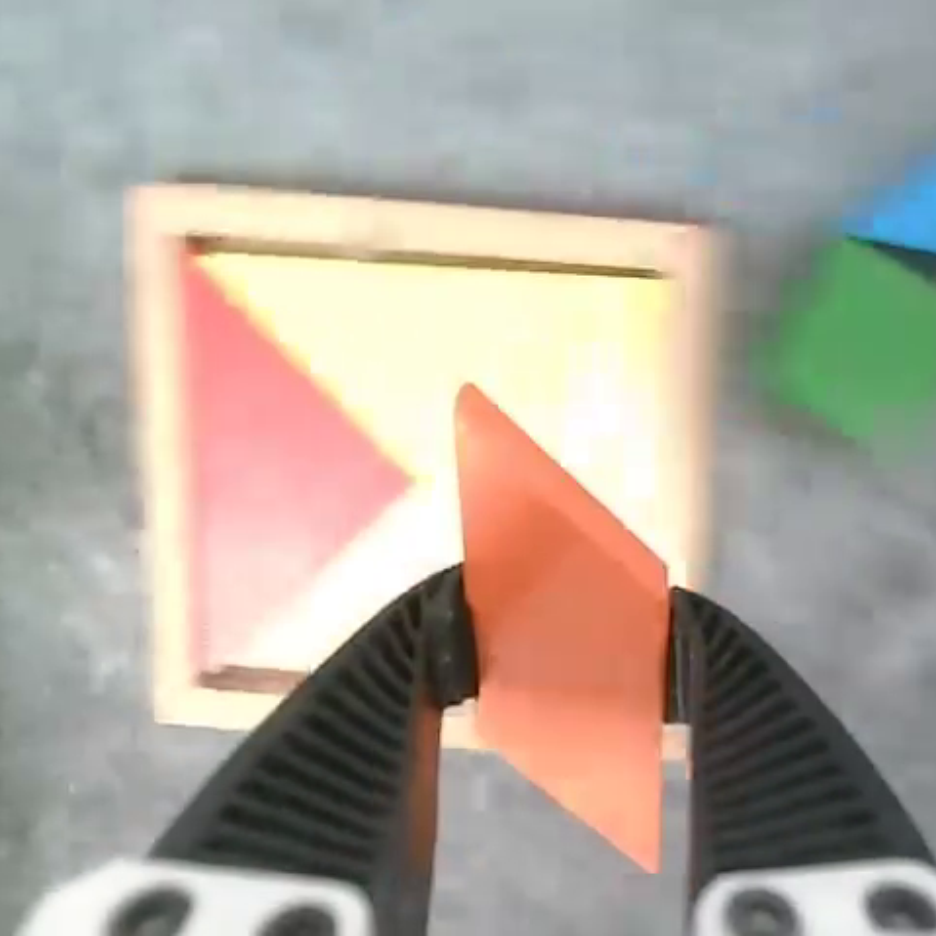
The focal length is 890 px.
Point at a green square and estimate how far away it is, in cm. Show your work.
Location: (876, 344)
Edge pixels: (830, 423), (909, 273)
Span in the image = sqrt((909 - 830)**2 + (423 - 273)**2) = 170 px
Physical span ~ 3.5 cm
Depth = focal length * physical span / span in the image = 890 * 3.5 / 170 = 18.3 cm
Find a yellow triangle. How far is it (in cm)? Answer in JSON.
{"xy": [563, 348], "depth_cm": 19.3}
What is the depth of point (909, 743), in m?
0.21
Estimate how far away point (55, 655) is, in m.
0.22
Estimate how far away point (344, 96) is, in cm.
18.9
